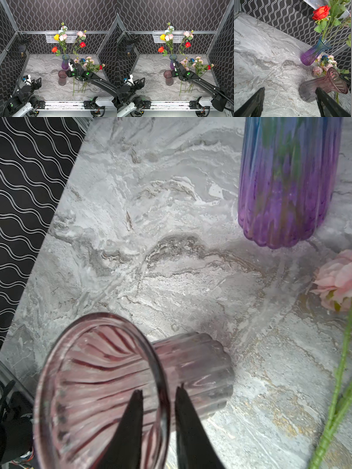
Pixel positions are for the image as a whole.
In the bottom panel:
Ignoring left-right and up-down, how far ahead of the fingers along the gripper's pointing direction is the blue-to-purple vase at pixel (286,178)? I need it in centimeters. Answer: 15.9 centimeters in the pointing direction.
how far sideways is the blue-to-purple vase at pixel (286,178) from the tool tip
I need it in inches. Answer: Looks like 4.8 inches to the right.
